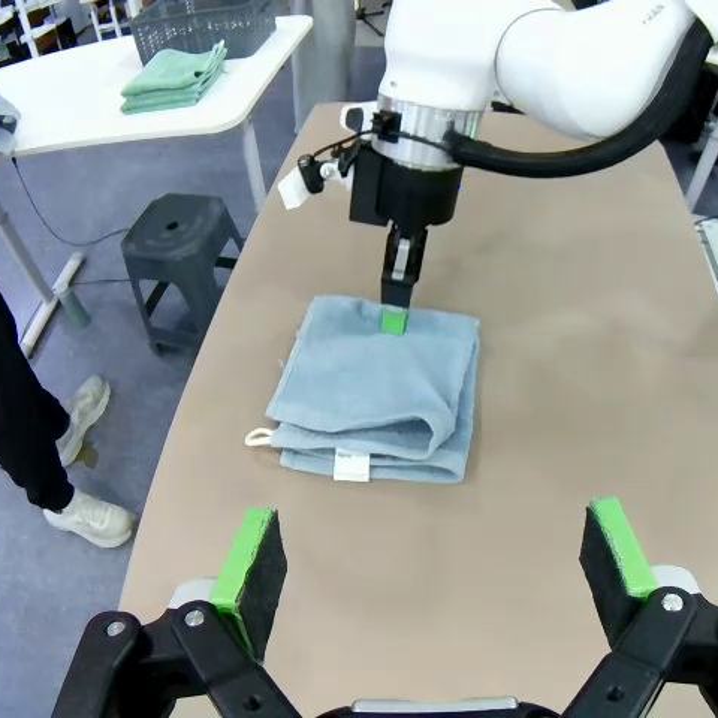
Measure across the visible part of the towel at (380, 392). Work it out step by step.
Physical span ≈ 18.7 cm
Endpoints: (282, 378), (473, 406)
Span in pixels = √((473 - 282)² + (406 - 378)²) = 193 px
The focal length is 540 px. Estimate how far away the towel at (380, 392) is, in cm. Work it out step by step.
Depth = focal length × physical span / span in pixels = 540 × 18.7 / 193 = 52.3 cm
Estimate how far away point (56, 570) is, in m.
1.186
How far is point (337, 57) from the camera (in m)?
1.910
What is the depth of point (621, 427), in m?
0.512
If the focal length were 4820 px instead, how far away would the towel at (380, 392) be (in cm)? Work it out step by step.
Depth = focal length × physical span / span in pixels = 4820 × 18.7 / 193 = 467.0 cm
